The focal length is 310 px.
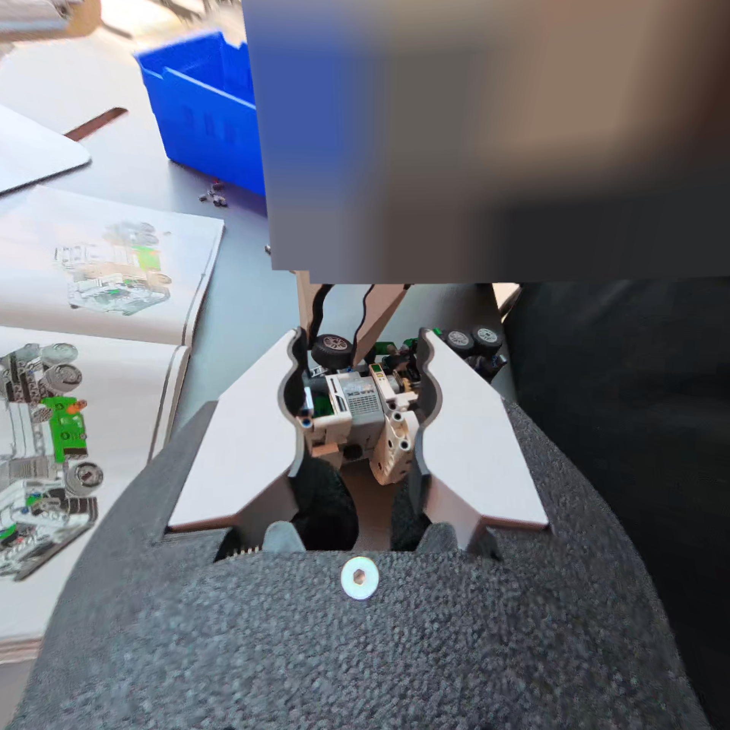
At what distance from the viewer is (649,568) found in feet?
0.677

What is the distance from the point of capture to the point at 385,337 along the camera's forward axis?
35.1 centimetres

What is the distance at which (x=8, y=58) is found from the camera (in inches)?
16.43

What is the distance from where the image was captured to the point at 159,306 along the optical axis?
0.266 metres

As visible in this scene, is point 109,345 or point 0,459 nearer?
point 0,459

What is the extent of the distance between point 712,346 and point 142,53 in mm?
569

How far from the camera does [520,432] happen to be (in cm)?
8.3

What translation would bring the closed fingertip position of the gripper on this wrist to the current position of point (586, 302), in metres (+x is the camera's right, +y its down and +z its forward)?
(0.198, -0.041, 0.120)

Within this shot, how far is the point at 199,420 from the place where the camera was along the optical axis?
8.5 centimetres

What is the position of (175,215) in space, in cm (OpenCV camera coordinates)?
(-21.7, -17.1, 35.1)

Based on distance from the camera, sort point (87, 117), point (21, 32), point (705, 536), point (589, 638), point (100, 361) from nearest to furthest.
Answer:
point (589, 638), point (705, 536), point (100, 361), point (21, 32), point (87, 117)

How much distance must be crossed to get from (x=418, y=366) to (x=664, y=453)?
201 millimetres

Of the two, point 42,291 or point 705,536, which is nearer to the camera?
point 705,536

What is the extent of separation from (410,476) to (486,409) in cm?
12.7

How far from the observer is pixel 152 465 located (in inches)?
2.86

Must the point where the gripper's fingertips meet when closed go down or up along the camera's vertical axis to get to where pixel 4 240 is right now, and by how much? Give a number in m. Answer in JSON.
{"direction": "up", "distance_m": 0.091}

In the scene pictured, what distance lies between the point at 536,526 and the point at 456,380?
4.9 cm

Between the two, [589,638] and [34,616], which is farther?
[34,616]

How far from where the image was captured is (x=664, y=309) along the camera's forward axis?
0.210 m

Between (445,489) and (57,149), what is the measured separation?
1.759 ft

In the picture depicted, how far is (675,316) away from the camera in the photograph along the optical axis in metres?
0.203

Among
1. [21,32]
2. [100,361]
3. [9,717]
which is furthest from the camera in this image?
[21,32]

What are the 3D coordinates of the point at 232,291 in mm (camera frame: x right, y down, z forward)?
(-138, -77, 320)

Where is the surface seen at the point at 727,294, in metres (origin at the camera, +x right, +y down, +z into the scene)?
(0.216, -0.042, 0.182)

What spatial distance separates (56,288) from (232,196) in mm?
239

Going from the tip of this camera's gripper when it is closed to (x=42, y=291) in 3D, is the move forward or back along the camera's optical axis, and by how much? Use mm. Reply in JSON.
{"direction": "forward", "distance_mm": 86}

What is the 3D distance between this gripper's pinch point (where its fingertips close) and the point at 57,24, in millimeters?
404
